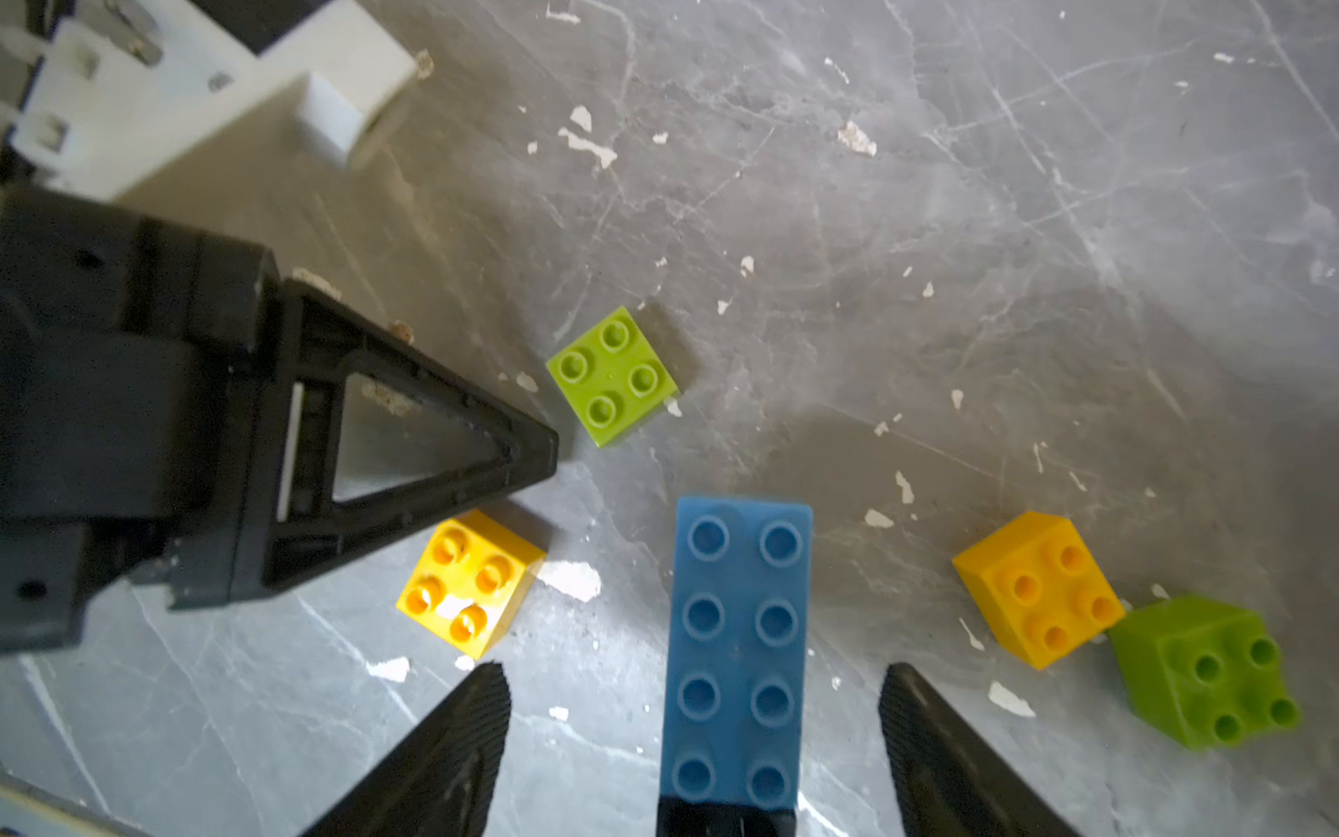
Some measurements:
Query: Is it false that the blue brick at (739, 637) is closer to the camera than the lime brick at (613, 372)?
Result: No
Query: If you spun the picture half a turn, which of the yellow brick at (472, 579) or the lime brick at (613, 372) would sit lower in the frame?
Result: The lime brick
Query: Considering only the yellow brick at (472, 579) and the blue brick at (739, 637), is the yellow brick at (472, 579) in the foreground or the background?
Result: The background
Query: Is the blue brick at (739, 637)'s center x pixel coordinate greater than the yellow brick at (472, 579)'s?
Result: Yes
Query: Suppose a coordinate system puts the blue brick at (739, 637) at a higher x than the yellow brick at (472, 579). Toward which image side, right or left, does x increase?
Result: Right
